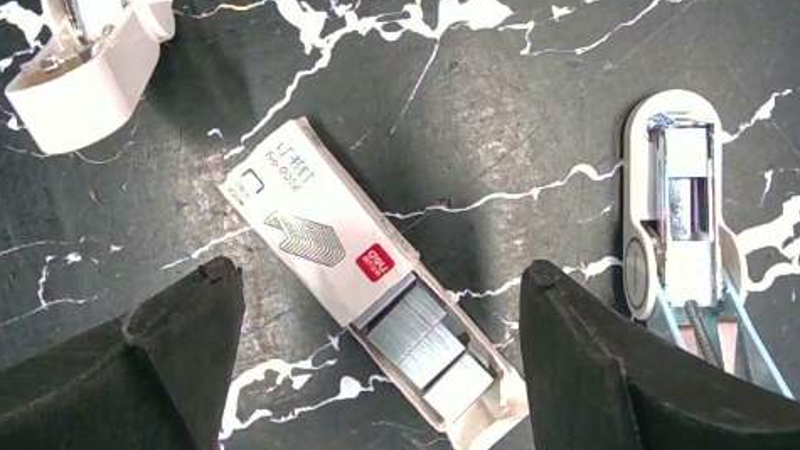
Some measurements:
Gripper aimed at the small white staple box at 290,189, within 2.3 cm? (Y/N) N
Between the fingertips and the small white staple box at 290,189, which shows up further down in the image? the fingertips
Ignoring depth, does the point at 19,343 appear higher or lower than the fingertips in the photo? lower
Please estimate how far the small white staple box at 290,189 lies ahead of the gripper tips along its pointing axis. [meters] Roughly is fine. 0.05 m
